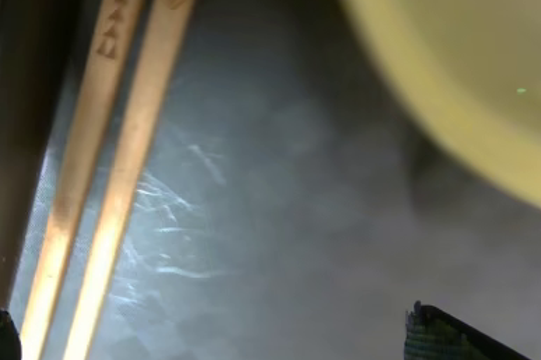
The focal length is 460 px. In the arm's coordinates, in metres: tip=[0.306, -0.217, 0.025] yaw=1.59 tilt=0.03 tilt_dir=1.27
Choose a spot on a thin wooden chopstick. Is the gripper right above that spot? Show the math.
Thin wooden chopstick: pixel (168, 18)
Where the gripper would land: (201, 246)
Error right in the picture: about -0.008 m
Error up in the picture: about 0.059 m
Picture right, in the arm's axes = (cos(yaw), sin(yaw)) = (cos(1.59), sin(1.59)) = (-0.019, 1.000)
Picture up, in the arm's axes = (-sin(yaw), cos(yaw)) = (-1.000, -0.019)
Move = error right * picture right + error up * picture up = -0.008 * (-0.019, 1.000) + 0.059 * (-1.000, -0.019) = (-0.059, -0.009) m
New position = tip + move = (0.306, -0.217) + (-0.059, -0.009) = (0.247, -0.226) m
Distance to move = sqrt((-0.059)^2 + (-0.009)^2) = 0.060 m
Lined up (within 0.02 m)? 0.060 >= 0.02, so no
